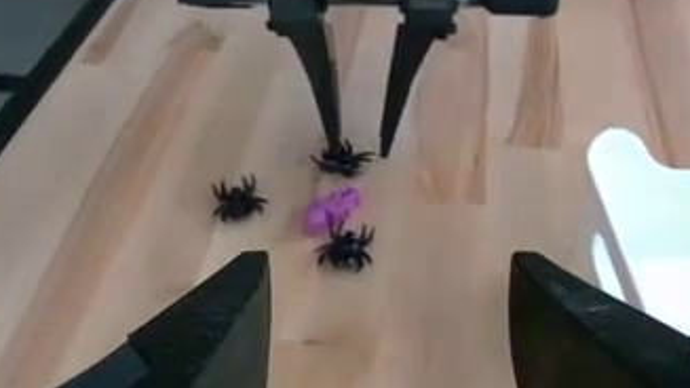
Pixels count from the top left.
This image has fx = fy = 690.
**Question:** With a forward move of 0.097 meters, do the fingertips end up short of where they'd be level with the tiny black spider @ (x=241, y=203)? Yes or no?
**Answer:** yes

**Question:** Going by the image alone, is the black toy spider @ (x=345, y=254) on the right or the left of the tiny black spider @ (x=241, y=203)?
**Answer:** right

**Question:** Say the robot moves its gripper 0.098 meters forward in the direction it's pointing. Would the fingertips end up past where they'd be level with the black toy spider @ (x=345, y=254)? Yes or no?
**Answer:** no

